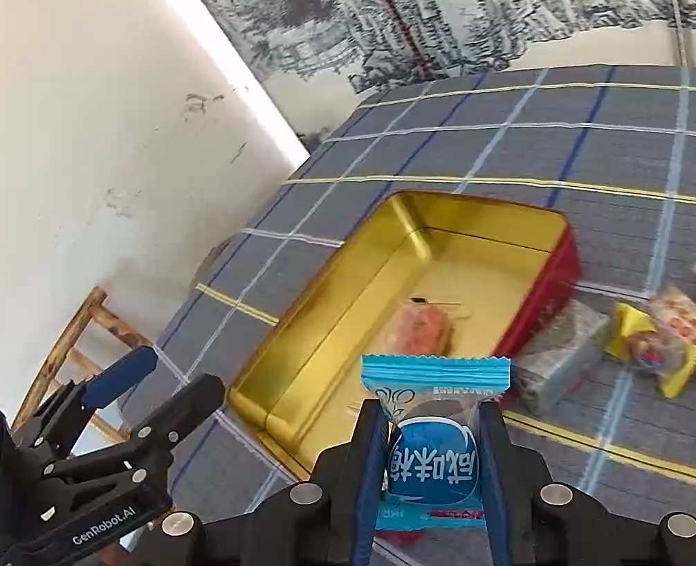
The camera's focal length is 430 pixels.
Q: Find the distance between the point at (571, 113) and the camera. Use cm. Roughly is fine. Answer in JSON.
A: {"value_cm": 41}
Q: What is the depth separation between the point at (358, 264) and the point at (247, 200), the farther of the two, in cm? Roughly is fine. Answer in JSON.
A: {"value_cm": 82}
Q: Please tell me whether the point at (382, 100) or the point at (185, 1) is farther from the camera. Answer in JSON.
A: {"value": "point at (185, 1)"}
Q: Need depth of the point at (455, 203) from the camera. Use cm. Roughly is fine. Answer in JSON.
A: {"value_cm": 34}
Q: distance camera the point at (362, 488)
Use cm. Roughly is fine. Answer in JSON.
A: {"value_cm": 8}
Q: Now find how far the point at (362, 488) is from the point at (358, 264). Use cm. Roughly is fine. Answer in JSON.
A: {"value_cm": 30}
